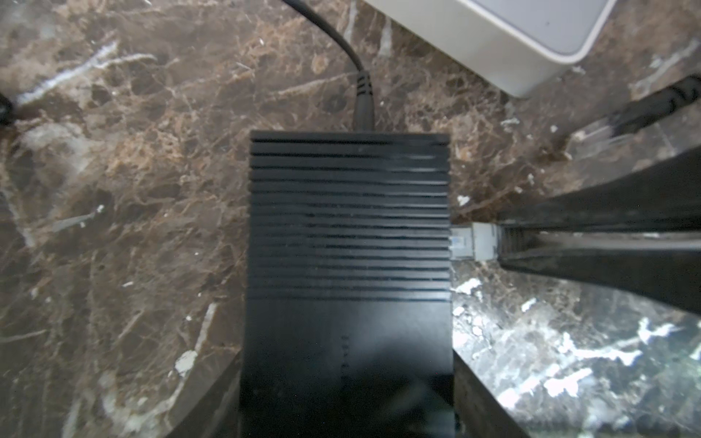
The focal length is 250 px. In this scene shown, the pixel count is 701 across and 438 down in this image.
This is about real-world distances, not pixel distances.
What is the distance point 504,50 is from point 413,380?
0.382 feet

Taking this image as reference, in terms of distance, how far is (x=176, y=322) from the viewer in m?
0.10

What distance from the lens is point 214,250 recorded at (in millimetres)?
103

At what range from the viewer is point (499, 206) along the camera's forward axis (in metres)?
0.11

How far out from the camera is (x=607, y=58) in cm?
11.3

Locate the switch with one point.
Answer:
(349,227)

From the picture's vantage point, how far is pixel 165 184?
4.12 inches

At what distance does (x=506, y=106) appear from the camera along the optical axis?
0.11 m

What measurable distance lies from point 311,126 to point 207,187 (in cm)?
5.1

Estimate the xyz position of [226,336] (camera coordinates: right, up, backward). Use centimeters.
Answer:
(-4.9, -4.5, -10.0)

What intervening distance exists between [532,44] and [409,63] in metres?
0.04

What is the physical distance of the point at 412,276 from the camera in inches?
2.99

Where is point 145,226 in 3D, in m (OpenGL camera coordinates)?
(-0.084, -0.003, -0.103)

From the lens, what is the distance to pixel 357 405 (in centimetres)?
7.3

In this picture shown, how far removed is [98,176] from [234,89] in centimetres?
6.7
